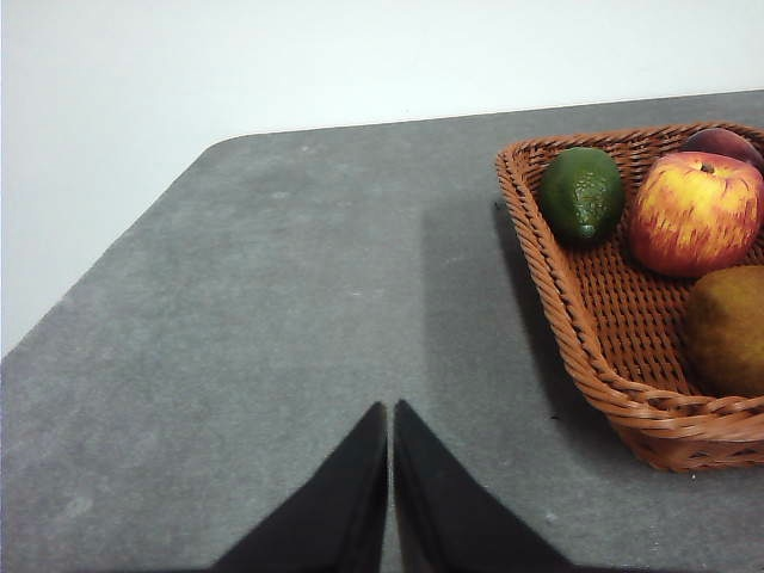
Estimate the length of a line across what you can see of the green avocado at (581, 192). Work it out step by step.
Real size: about 7.2 cm
Endpoints: (581, 147), (581, 248)
Size in pixels = 248 - 147 = 101 px
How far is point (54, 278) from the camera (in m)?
0.830
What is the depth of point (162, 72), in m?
0.678
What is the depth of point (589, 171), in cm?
35.5
